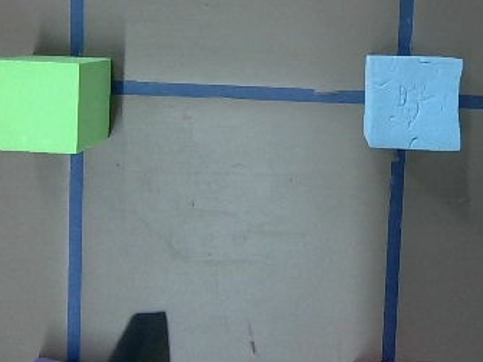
The Euclidean distance from the gripper fingertips to the block at (48, 99) is 13.3 inches.
